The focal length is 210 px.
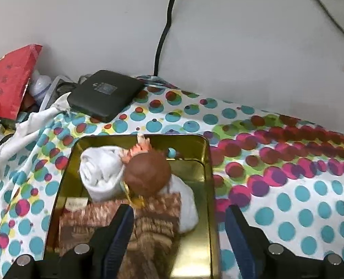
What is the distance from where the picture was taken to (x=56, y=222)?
0.557 ft

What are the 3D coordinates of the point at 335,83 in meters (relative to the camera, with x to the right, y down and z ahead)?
(0.253, -0.093, 0.244)

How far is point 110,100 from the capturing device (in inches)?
12.93

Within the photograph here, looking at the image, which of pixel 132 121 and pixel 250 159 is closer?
pixel 250 159

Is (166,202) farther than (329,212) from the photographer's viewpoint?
No

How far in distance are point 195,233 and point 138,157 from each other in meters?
0.099

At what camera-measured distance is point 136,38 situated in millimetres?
322

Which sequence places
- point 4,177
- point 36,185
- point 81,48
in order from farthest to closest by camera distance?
point 81,48
point 4,177
point 36,185

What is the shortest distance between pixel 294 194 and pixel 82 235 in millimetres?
245

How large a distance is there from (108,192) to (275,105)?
0.295 m

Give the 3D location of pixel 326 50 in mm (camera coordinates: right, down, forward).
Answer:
(219, -132, 217)

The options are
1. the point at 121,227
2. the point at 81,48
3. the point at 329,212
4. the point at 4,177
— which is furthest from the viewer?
the point at 81,48

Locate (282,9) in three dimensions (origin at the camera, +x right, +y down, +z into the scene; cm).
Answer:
(14.3, -17.6, 20.9)

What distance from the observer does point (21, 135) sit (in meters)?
0.296

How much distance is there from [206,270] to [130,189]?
0.353 ft

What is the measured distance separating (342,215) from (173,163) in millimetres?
245

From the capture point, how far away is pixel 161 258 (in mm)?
120

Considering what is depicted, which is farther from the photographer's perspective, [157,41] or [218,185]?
[157,41]

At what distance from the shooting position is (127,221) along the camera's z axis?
9.8cm

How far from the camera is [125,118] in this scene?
32.0cm

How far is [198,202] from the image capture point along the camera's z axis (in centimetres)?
22.3

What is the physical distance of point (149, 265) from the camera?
0.112 metres

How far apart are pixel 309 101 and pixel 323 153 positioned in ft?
0.288
